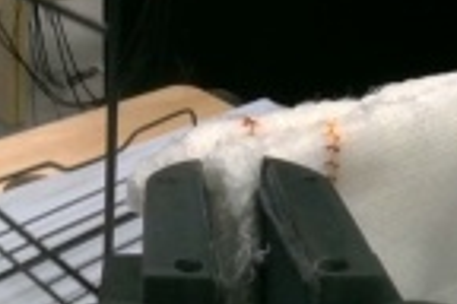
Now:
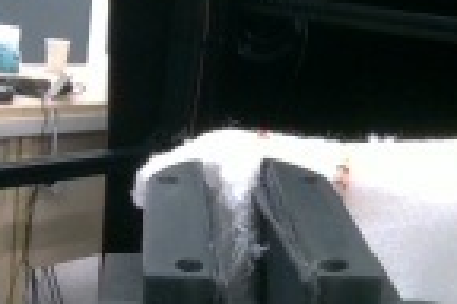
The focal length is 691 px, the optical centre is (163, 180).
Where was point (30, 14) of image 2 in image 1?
out of view
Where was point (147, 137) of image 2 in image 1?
out of view
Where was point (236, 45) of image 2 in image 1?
out of view
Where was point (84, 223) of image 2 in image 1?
out of view
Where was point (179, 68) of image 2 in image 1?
out of view
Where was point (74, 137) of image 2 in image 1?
out of view
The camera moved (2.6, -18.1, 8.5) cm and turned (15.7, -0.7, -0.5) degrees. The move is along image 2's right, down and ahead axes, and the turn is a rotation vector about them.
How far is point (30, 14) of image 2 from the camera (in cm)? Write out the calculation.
In image 1: out of view, so can't triangulate
Depth: about 446.4 cm
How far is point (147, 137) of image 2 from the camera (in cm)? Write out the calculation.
In image 1: out of view, so can't triangulate
Depth: about 142.8 cm
